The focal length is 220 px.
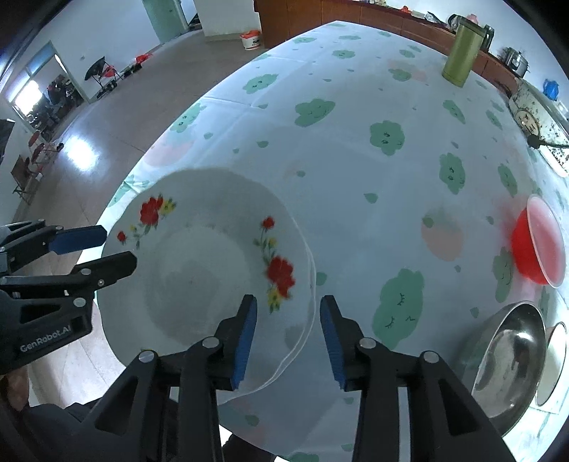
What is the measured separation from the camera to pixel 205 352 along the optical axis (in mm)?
71

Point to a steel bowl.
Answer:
[511, 359]

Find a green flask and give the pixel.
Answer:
(462,53)

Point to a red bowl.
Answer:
(537, 245)

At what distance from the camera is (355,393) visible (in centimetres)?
13.8

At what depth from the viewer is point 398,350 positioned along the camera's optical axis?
0.147 meters

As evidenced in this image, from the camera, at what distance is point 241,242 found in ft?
0.533

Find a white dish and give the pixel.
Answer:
(554,359)

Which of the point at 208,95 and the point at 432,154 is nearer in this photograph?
the point at 432,154

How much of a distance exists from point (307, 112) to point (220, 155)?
0.397 ft

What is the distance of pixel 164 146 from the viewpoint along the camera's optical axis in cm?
24.6

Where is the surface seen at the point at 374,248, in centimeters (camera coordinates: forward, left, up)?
(17.7, -7.5, -0.3)

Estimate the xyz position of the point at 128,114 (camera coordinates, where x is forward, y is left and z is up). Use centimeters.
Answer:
(173.2, 187.9, 154.3)

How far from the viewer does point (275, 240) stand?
0.145 metres

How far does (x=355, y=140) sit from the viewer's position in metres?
0.217

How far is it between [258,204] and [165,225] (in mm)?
87

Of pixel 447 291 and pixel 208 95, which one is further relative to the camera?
pixel 208 95

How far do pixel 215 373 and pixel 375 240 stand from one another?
161mm

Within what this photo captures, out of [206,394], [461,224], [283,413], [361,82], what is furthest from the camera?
[361,82]

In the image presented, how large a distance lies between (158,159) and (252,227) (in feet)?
0.644

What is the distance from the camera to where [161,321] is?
0.153 metres
